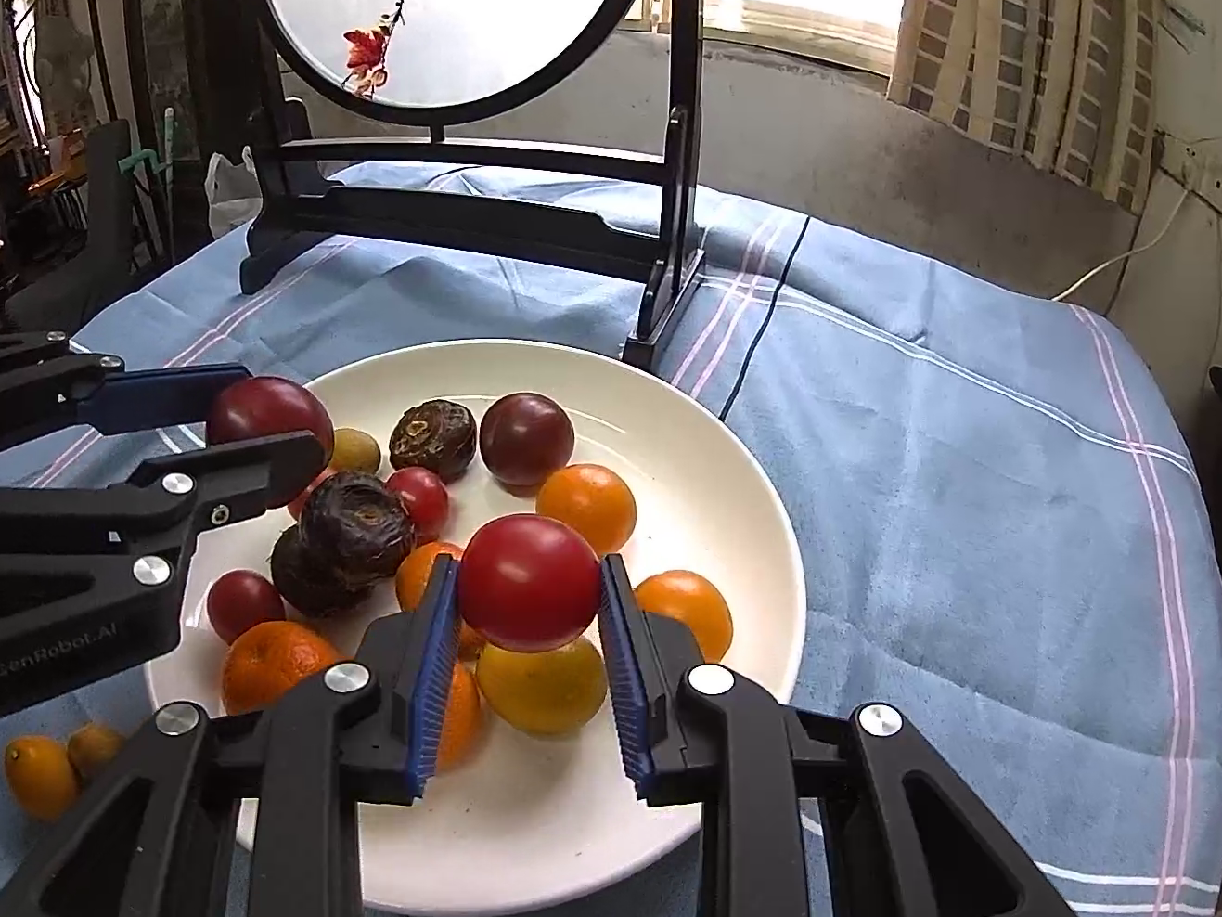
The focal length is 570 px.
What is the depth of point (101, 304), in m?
1.492
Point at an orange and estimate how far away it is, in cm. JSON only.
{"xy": [678, 592], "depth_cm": 17.9}
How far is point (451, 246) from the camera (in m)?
0.403
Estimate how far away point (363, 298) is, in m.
0.391
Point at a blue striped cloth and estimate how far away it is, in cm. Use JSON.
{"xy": [978, 462], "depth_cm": 25.3}
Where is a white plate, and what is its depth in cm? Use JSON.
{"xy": [539, 823], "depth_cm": 14.8}
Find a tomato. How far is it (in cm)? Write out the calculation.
Location: (529, 575)
Edge pixels: (457, 582), (599, 582)
Size in the image = 599 − 457 = 142 px
Physical size ≈ 2.9 cm
Distance = focal length × physical size ÷ size in the image = 570 × 2.9 ÷ 142 = 11.6 cm
